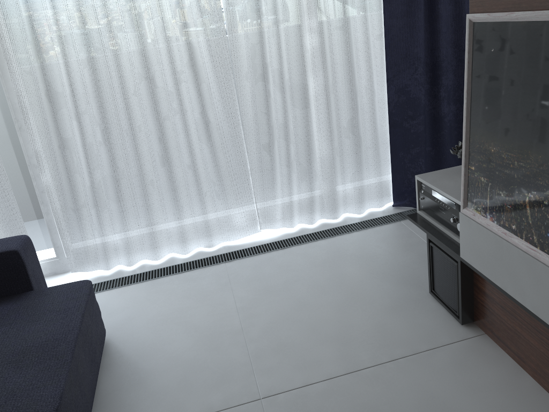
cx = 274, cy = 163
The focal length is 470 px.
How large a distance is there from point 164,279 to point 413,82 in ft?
6.01

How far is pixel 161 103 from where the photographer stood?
2.56 meters

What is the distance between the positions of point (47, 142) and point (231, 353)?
1483 mm

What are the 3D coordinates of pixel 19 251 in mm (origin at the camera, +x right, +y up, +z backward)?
(-1097, -376, -2033)

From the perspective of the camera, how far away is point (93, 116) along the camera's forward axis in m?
2.55

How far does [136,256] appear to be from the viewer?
278 cm

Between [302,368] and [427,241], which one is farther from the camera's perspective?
[427,241]

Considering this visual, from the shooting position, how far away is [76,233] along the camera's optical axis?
2.65 m

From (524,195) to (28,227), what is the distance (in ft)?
8.42

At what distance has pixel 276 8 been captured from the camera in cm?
256

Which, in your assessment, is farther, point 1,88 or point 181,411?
point 1,88

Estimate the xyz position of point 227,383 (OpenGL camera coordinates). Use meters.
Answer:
(-0.18, -0.83, -1.79)

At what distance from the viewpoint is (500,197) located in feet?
5.03

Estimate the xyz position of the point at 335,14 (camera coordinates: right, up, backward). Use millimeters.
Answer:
(342, 840, -2662)

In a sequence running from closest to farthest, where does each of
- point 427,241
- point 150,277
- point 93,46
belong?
1. point 427,241
2. point 93,46
3. point 150,277

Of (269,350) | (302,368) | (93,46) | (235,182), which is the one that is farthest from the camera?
(235,182)

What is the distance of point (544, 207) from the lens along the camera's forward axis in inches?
53.1

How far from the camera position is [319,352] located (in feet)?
6.17

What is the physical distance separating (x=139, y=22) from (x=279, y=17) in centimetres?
74

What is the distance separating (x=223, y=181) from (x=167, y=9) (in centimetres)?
98

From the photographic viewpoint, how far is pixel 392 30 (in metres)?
2.74

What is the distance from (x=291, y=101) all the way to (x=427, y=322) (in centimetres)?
141

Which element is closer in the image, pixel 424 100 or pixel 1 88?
pixel 1 88
